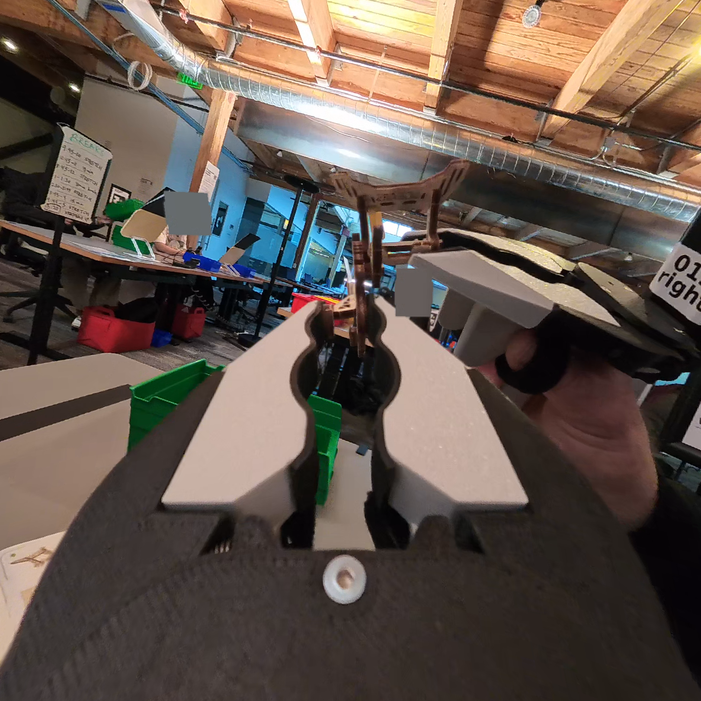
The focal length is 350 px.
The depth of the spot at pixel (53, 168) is 1.253 m.
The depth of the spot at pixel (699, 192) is 3.239 m.
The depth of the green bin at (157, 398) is 0.455 m.
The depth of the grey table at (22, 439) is 0.451 m.
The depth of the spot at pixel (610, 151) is 3.543 m.
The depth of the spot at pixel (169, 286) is 3.264 m.
